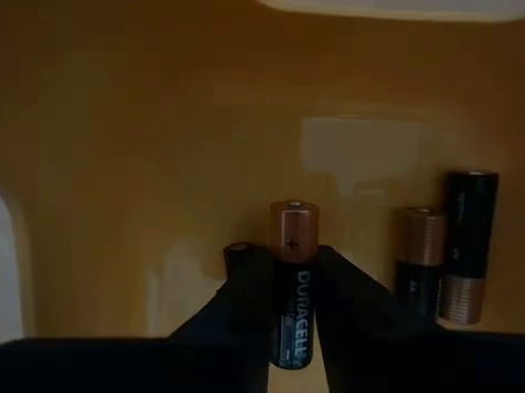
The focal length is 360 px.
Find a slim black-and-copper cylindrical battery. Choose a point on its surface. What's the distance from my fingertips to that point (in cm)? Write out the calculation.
Where the fingertips would meet: pixel (285, 259), depth ≈ 10.9 cm
Slim black-and-copper cylindrical battery: pixel (293, 213), depth ≈ 9.4 cm
Forward = object depth − fingertip depth = 9.4 − 10.9 = -1.5 cm
Right of the fingertips ≈ 0.1 cm
Down from the fingertips ≈ -1.5 cm
Distance = √(forward² + right² + down²) = √((-1.5)² + 0.1² + (-1.5)²) = 2.1 cm
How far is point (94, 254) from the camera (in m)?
0.124
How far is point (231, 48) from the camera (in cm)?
11.2
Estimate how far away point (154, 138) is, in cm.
11.7
